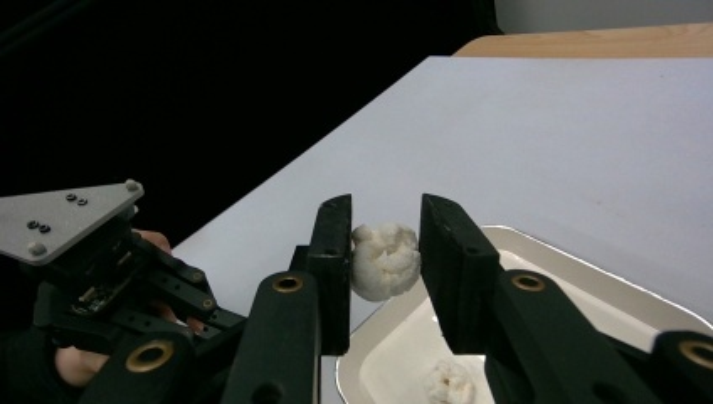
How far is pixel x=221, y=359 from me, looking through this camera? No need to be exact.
6 cm
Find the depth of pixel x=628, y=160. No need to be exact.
26 cm
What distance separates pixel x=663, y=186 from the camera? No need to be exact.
23 cm
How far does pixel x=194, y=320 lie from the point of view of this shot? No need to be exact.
23 cm
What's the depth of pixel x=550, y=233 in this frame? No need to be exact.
25 cm
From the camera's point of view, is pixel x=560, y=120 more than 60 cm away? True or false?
false
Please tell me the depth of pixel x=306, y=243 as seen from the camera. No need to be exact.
37 cm
